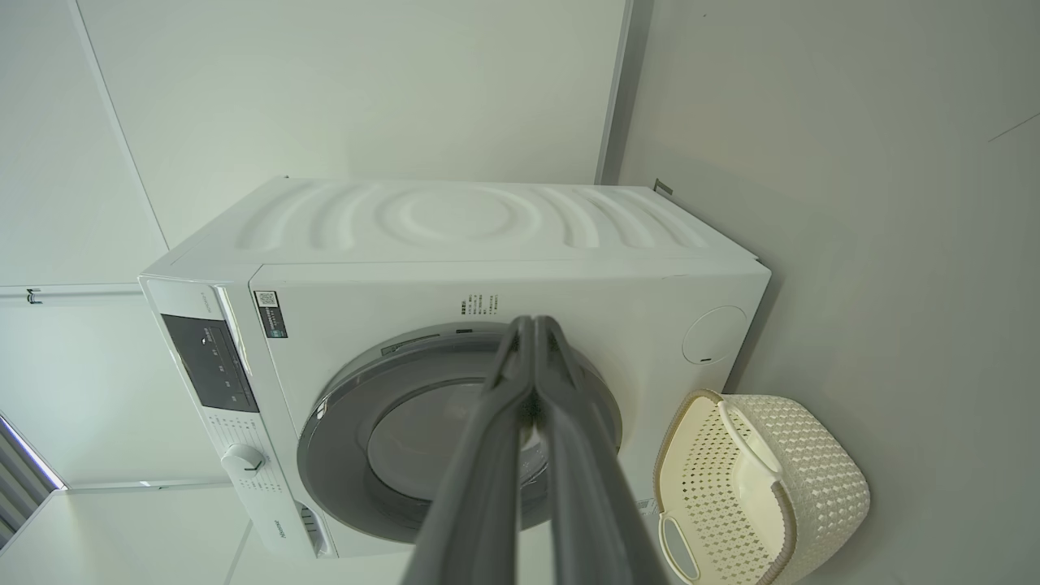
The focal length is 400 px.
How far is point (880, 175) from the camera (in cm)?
42.0
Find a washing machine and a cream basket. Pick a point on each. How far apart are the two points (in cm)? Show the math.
Washing machine: at (337, 299), depth: about 41.8 cm
Cream basket: at (717, 484), depth: about 59.2 cm
Gap in the image plane: about 56.0 cm
Depth gap = 59.2 - 41.8 = 17.4 cm
Distance = sqrt(gap in the image plane^2 + depth gap^2) = sqrt(56.0^2 + 17.4^2) = 58.6 cm
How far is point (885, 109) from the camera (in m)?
0.417
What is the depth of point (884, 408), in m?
0.399
